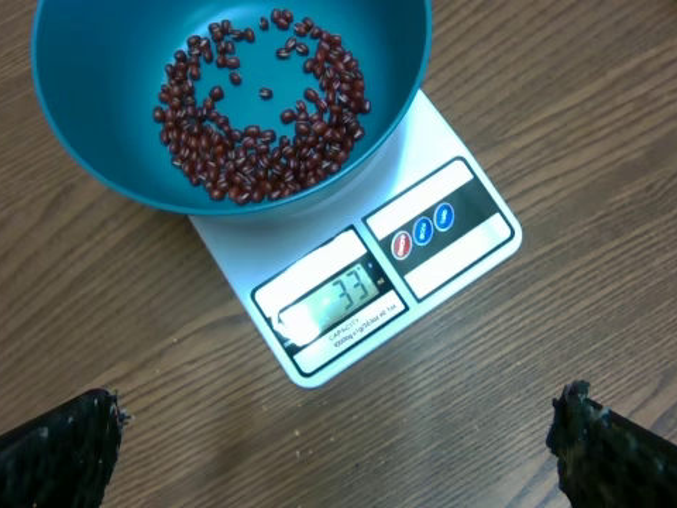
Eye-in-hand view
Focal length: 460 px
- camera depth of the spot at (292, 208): 8 in
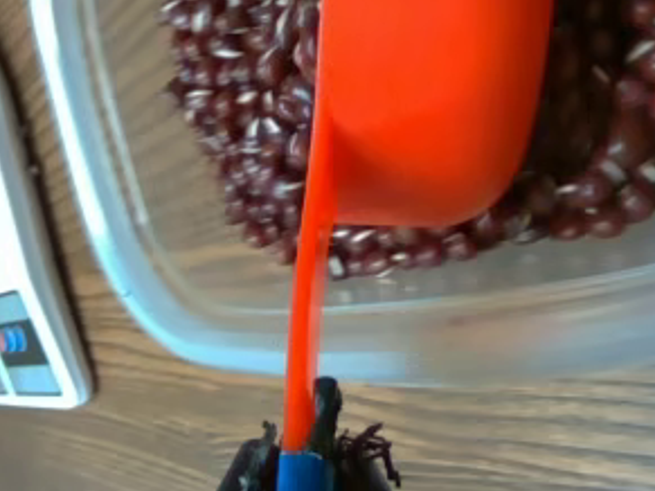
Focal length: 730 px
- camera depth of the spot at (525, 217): 5 in
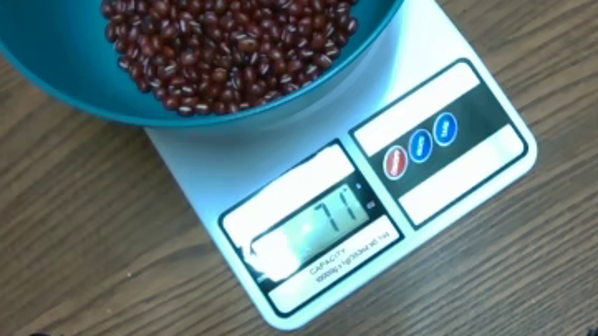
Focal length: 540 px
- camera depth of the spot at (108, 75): 9 in
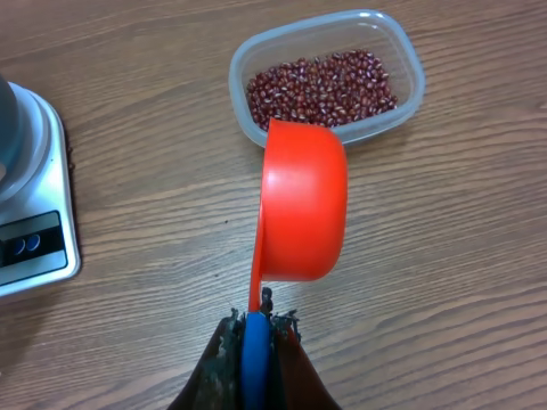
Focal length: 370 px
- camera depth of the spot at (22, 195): 14 in
